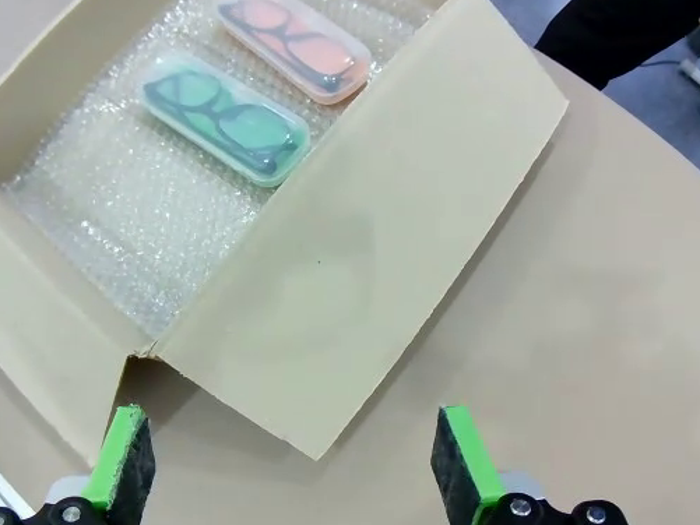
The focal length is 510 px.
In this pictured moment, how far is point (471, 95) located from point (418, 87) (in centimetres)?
4.4

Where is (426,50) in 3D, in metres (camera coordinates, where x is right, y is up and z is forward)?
(0.052, 0.142, 0.318)

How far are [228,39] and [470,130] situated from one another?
238mm

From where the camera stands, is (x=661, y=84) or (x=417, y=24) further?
(x=661, y=84)

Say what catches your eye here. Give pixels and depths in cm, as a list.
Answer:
- cardboard box (369, 270): 31.2 cm
- mint green case (225, 119): 37.6 cm
- pale pink case (295, 35): 39.8 cm

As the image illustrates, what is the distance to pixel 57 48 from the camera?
13.70 inches

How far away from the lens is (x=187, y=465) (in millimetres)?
339

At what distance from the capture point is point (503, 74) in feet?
1.137

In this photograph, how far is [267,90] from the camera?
0.408m

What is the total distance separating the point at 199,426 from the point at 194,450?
0.72 inches

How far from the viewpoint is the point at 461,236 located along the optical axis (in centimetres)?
33.7

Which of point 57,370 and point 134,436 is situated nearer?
point 134,436

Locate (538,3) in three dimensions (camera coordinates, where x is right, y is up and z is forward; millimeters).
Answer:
(641, 881, 1477)

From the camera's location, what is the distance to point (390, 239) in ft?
1.038

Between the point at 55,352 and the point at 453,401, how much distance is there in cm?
27.5

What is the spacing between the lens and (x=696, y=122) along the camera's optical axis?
1.424 m

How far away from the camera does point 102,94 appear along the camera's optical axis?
1.325 feet
